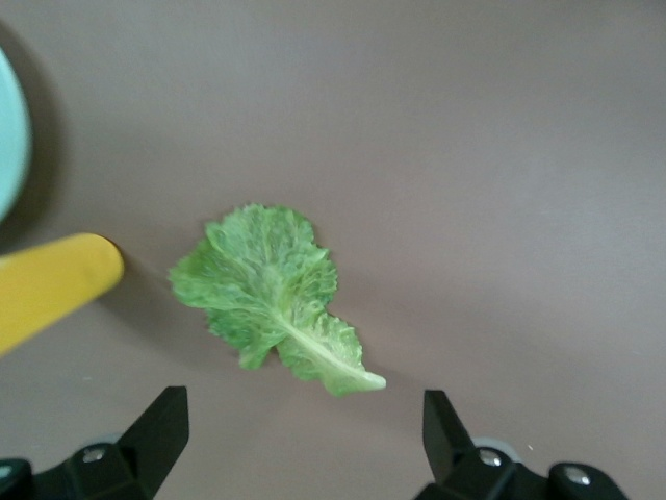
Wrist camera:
What is the distance that the fingertips are from the lettuce located at (x=260, y=276), in centimetres? Number only.

14.5

Tell me the gap between the fingertips and the yellow squeeze bottle located at (x=56, y=276). Report lengths in centimetres. Number only.

17.8

